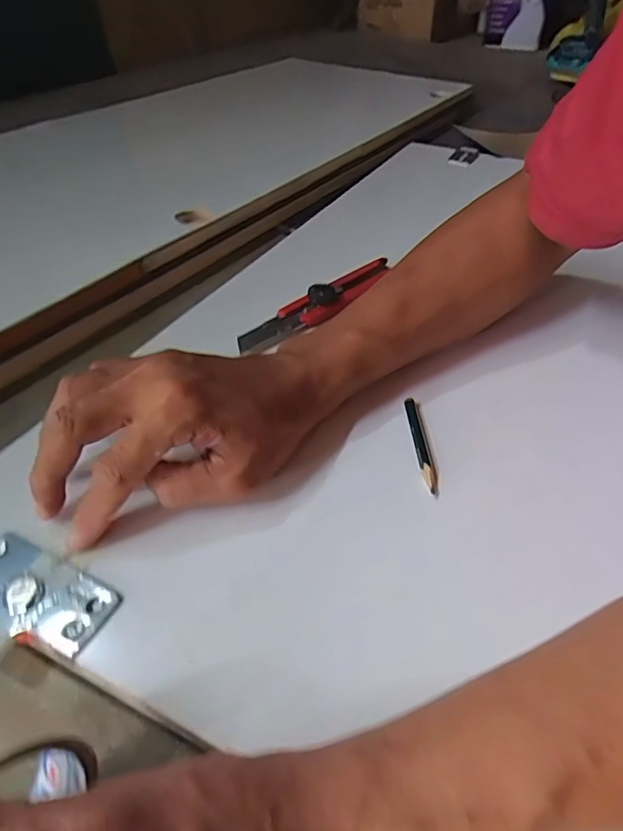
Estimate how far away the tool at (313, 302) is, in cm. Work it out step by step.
Opposite edges: (242, 354), (386, 258)
Actual span across the line of sight ≈ 13.9 cm
Apparent span = √((386 - 242)² + (354 - 258)²) = 173 px
Focal length ≈ 530 px
Distance from the camera = focal length · actual span / apparent span = 530 · 13.9 / 173 = 42.6 cm
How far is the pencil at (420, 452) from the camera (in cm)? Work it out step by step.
Opposite edges: (408, 397), (435, 496)
Actual span across the line of sight ≈ 6.2 cm
Apparent span = √((435 - 408)² + (496 - 397)²) = 103 px
Distance from the camera = focal length · actual span / apparent span = 530 · 6.2 / 103 = 31.9 cm
